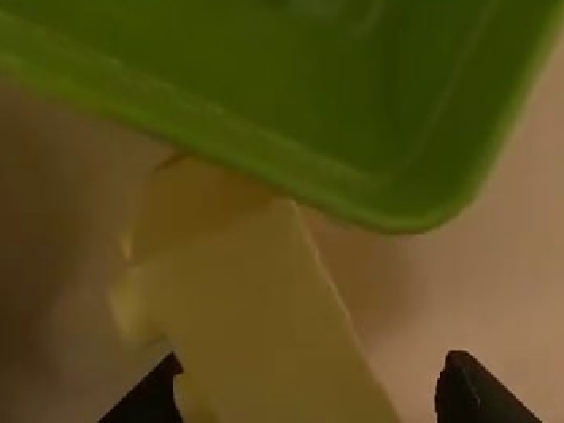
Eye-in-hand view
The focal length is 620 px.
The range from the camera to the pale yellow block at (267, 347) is 6.9 centimetres.
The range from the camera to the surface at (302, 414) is 7.1 centimetres.
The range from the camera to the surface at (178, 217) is 6.9 centimetres.
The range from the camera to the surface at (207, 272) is 6.7 centimetres.
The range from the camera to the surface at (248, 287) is 6.7 centimetres.
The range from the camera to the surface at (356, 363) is 7.0 centimetres.
